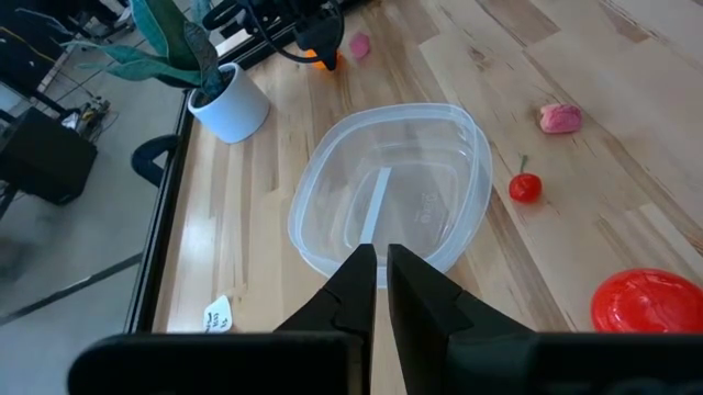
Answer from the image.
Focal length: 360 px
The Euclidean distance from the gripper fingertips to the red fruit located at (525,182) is 20.6 centimetres.
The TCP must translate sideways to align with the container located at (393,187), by 2.7 centimetres right.
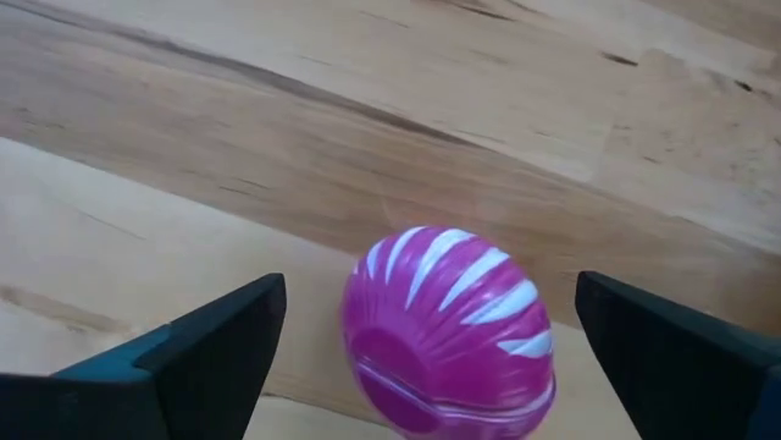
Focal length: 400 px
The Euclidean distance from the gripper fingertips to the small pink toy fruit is 3.2 centimetres.
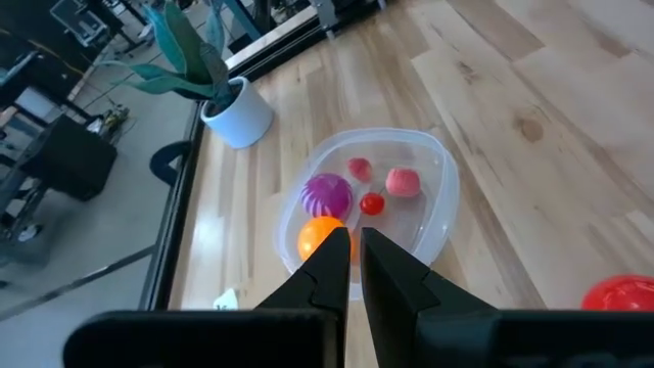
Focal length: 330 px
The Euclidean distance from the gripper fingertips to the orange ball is 20.4 centimetres.
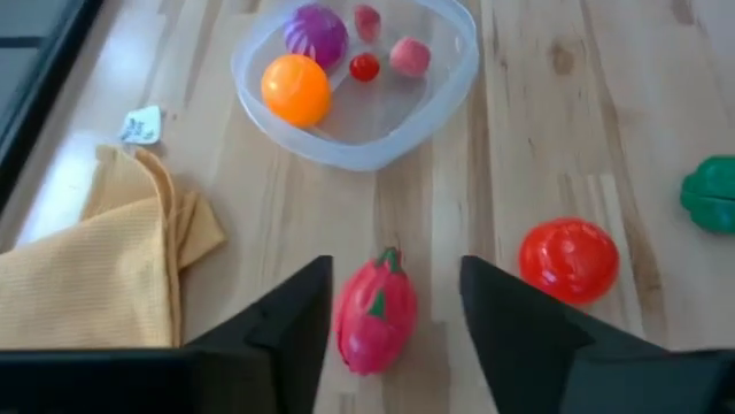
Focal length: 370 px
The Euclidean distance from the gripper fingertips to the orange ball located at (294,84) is 21.0 centimetres.
